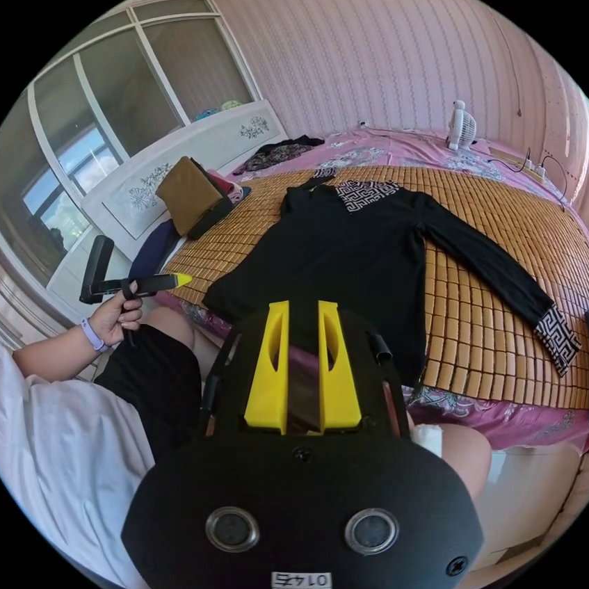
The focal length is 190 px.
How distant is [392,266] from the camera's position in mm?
339

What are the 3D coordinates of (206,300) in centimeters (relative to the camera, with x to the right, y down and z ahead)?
(-21.0, 1.2, 44.1)

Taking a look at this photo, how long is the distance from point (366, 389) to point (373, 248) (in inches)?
14.53

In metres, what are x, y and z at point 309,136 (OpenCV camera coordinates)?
(0.118, -1.428, 1.436)

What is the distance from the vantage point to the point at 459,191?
0.425m

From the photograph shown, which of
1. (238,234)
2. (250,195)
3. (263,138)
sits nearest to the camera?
(238,234)

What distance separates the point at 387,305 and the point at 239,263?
0.364 meters

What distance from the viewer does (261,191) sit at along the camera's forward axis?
818mm

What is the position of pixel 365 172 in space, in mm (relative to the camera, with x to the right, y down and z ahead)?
(267, -472, 641)

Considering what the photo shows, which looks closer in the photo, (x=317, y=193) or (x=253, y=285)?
(x=253, y=285)

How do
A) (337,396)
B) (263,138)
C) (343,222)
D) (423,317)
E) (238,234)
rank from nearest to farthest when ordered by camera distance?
(337,396)
(423,317)
(343,222)
(238,234)
(263,138)

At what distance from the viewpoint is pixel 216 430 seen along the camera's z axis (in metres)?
0.053

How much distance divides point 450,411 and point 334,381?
0.284 meters

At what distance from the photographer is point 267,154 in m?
1.153

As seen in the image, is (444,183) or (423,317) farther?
(444,183)

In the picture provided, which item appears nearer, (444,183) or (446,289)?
(446,289)

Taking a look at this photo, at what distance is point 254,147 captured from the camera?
1.356 m

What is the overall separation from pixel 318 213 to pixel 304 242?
12.8cm

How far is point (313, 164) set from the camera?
0.872 m

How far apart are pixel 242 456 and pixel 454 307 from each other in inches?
13.68

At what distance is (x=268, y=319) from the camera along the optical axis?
10.0 cm

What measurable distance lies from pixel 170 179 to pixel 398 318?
3.087ft

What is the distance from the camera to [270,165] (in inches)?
43.03
